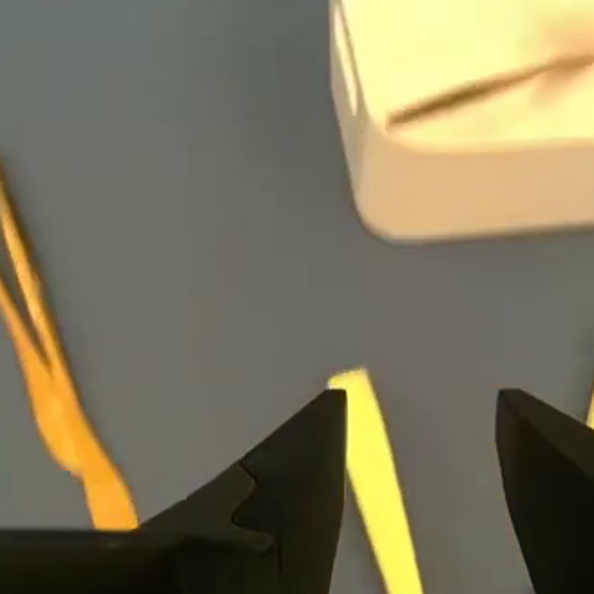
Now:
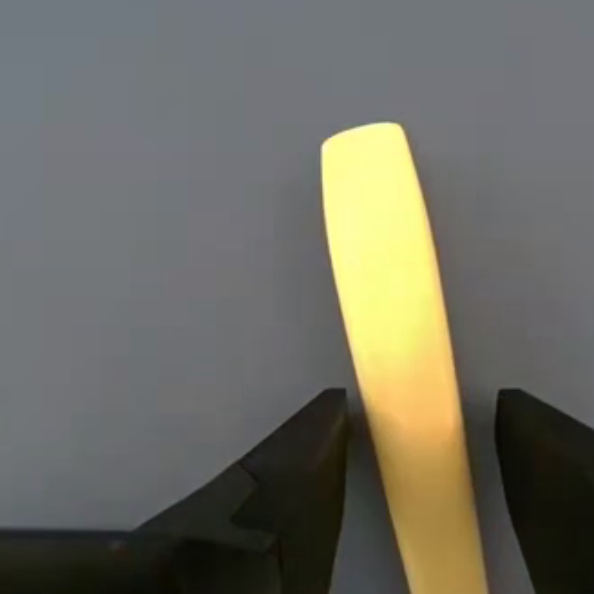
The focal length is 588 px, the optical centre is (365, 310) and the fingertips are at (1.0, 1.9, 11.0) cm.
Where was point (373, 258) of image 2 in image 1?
[366, 462]
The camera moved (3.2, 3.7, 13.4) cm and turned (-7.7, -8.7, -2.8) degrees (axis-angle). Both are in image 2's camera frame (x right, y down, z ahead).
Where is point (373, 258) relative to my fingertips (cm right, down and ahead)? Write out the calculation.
In image 1: (366, 462)
Lens distortion: small
Without the rotation = (366, 462) rotated by (7.7, 8.7, 2.8) degrees = (449, 383)
Shift in y = 383 - 258 = 125 px
Pixels from centre = 383 - 310 = 73 px
Depth = (focal length × move down - pixels from centre × move ahead) / shift = (588 × 3.7 - 73 × 13.4) / 125 = (2175.6 - 978.2) / 125 = 1197.4 / 125 = 9.6 cm
Right of the camera = (x - centre x) × depth / focal length = (373 - 365) × 9.6 / 588 = 0.1 cm
Down from the camera = (y - centre y) × depth / focal length = (258 - 310) × 9.6 / 588 = -0.8 cm
Offset = (right, down, depth) - fingertips = (0.1, -0.8, 9.6) - (1.0, 1.9, 11.0) = (-0.9, -2.7, -1.4) cm
If I closed now, would that point be between the fingertips? no
